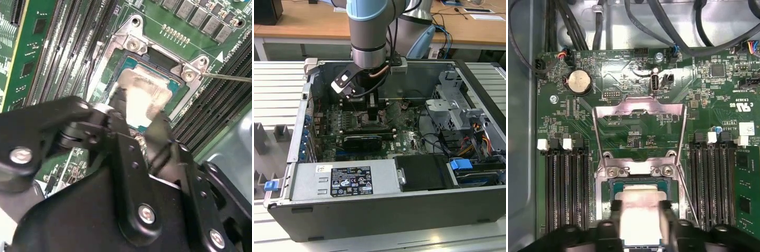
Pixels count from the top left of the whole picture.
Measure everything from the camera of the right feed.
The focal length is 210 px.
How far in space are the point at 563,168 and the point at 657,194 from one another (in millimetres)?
81

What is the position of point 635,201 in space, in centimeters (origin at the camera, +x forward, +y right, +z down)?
(16.3, 0.1, 5.9)

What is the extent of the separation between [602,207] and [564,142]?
0.207 feet

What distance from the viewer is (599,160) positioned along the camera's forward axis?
0.589 ft

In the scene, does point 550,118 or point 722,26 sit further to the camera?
point 722,26

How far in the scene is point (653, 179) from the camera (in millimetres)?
173

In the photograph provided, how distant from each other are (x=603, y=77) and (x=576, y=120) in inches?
1.78

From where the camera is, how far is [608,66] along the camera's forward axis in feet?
0.612

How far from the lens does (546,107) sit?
18.3 centimetres

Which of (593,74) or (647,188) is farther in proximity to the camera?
(593,74)

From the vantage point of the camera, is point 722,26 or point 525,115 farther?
point 722,26

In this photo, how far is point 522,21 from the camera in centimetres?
16.7

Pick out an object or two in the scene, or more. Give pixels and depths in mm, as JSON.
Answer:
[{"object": "cpu", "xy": [640, 201], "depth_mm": 162}]

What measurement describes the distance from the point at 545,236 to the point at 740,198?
0.142 metres

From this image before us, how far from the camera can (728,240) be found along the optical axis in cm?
9.7

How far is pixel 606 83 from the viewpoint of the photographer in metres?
0.185

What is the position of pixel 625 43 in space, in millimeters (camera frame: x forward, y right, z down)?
(202, -8, -80)

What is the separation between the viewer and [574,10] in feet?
0.685
